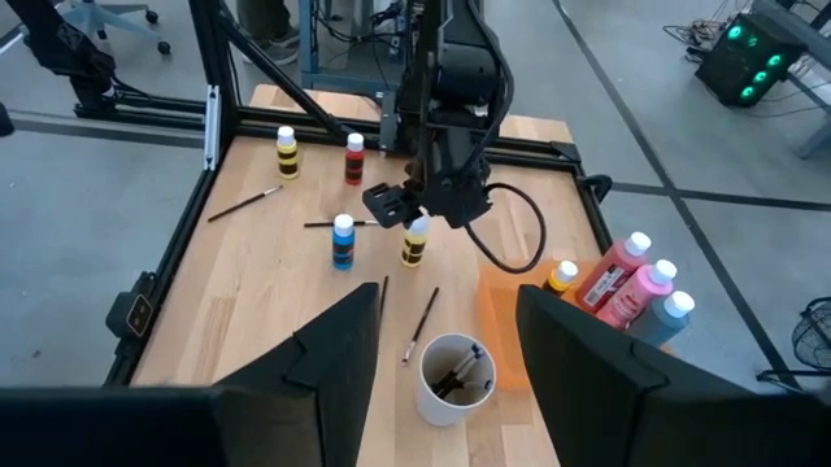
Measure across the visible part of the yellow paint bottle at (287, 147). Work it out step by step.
Real size ≈ 9.7 cm
Endpoints: (286, 126), (289, 178)
Size in the image = sqrt((289 - 286)^2 + (178 - 126)^2) = 52 px
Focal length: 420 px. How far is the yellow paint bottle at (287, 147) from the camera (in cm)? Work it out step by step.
Depth = focal length * real size / size in the image = 420 * 9.7 / 52 = 78.3 cm
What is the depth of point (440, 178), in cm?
41.2
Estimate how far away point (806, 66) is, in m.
2.96
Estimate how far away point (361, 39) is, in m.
2.44
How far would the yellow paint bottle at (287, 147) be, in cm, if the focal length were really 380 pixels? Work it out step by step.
Depth = focal length * real size / size in the image = 380 * 9.7 / 52 = 70.9 cm
